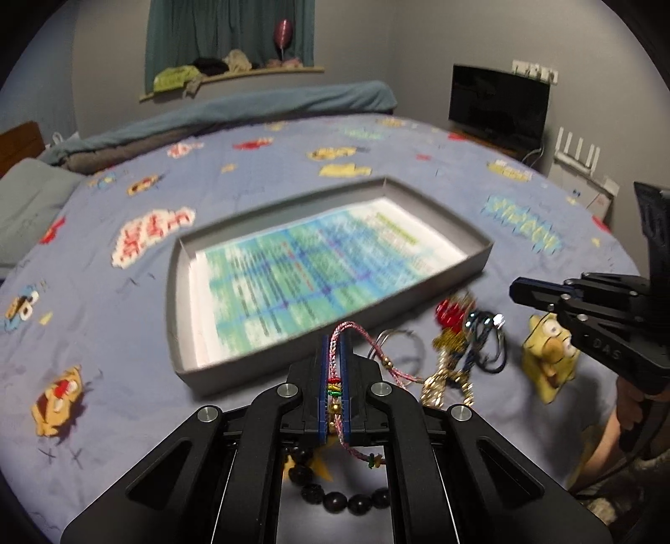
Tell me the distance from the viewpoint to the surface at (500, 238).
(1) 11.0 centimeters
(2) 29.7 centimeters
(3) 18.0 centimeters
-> 2
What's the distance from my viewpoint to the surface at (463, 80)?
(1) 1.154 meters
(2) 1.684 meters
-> 1
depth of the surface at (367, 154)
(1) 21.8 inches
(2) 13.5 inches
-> 1
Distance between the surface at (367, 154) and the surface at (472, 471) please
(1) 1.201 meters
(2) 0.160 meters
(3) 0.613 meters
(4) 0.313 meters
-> 3
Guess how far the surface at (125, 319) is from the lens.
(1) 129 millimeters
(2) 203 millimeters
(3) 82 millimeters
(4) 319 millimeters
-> 2
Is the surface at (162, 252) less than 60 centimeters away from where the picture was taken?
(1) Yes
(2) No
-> 1
